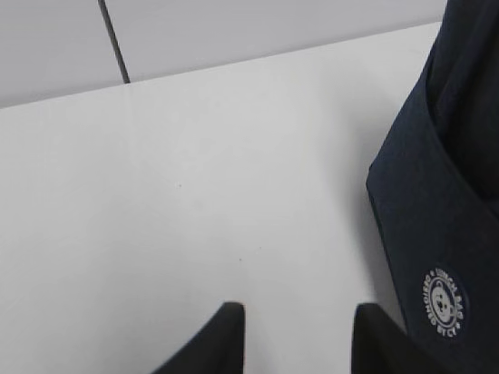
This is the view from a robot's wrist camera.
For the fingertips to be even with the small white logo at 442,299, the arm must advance 10.3 centimetres.
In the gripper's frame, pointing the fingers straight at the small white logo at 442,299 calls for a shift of 7.7 centimetres right and 5.6 centimetres down.
